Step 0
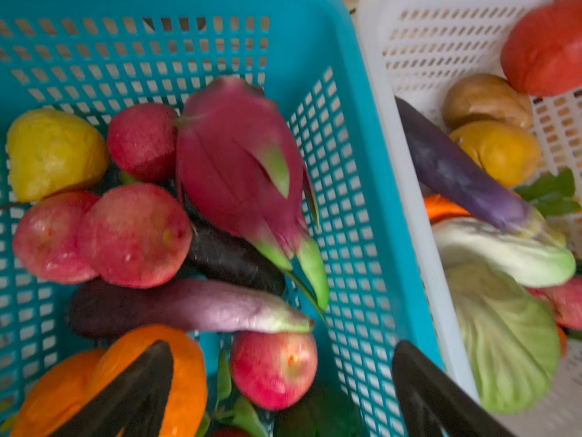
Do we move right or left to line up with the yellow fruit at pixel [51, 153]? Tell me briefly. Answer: Should be left.
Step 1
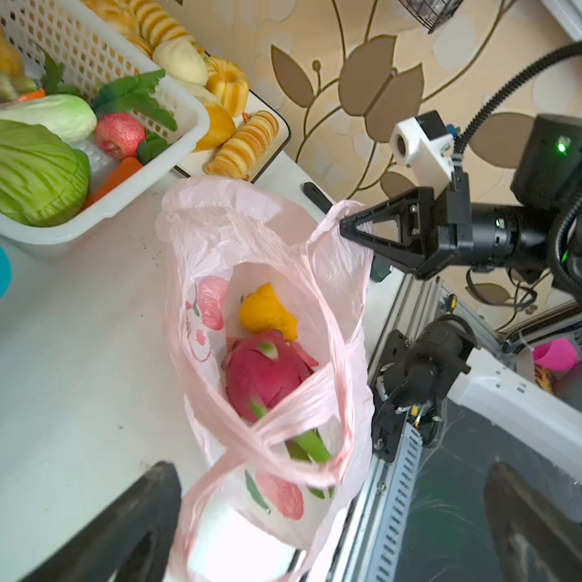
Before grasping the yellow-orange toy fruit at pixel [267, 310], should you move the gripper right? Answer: no
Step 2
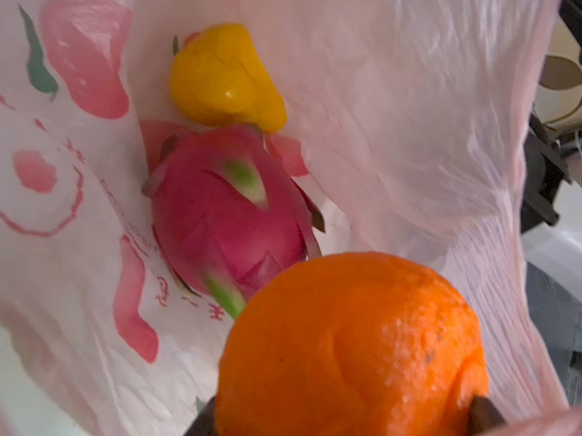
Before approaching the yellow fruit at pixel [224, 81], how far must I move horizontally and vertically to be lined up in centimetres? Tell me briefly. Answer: 7.7cm to the left and 3.7cm up, roughly.
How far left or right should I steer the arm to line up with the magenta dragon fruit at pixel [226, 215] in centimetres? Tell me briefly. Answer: Maybe 6.3cm to the left.
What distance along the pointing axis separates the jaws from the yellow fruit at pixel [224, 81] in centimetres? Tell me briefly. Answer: The yellow fruit at pixel [224, 81]: 19.4cm.
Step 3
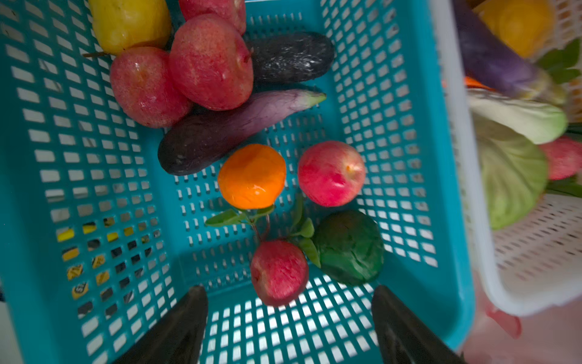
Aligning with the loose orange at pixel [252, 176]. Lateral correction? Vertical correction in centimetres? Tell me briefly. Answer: Move 2.9cm to the left and 1.8cm up.
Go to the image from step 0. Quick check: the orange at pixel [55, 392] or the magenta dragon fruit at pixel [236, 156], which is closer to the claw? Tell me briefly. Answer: Looks like the magenta dragon fruit.
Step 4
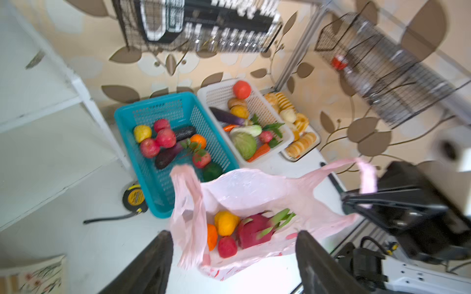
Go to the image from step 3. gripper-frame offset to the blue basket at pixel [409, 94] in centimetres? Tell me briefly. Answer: Shift 9.1cm to the right, 7.4cm up and 9.9cm forward.
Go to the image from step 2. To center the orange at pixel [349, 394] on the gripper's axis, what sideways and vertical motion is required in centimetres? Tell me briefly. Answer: 0.1cm to the right and 2.8cm up, roughly.
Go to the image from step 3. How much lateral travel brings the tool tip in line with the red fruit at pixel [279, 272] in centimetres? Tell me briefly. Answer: Should be 0.8cm to the left.
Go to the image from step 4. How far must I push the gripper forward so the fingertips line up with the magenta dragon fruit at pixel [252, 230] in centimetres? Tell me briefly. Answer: The magenta dragon fruit at pixel [252, 230]: 24.4cm.
